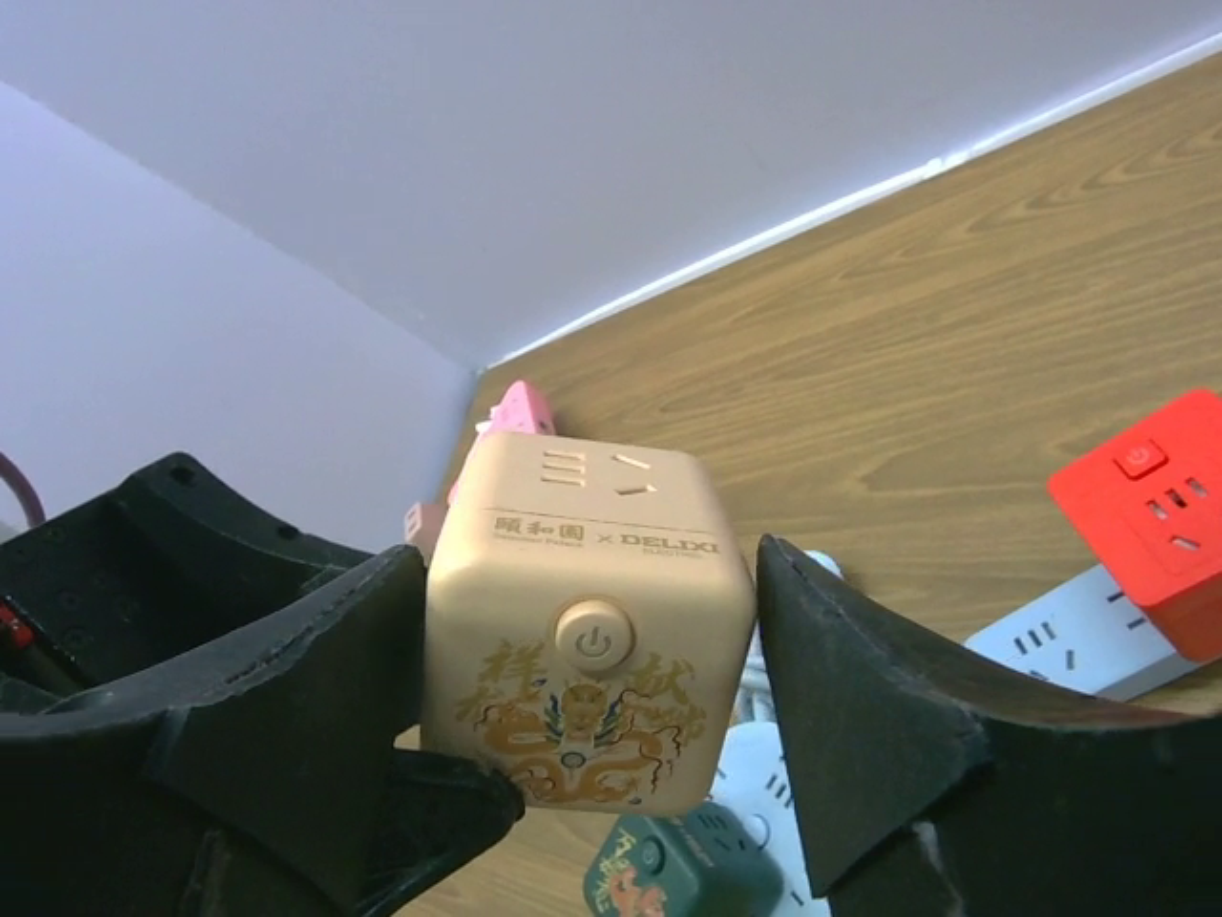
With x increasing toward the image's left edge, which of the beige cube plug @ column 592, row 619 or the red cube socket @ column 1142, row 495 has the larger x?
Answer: the beige cube plug
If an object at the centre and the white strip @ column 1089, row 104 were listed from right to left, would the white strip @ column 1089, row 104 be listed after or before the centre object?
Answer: before
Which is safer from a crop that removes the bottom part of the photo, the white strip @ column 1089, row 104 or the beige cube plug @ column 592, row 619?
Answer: the white strip
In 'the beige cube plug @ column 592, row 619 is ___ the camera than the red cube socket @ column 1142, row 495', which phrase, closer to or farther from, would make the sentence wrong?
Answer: farther from
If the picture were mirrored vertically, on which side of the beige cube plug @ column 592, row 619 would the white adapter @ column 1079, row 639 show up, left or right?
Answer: right
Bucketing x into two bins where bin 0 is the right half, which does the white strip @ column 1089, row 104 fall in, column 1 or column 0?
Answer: column 0
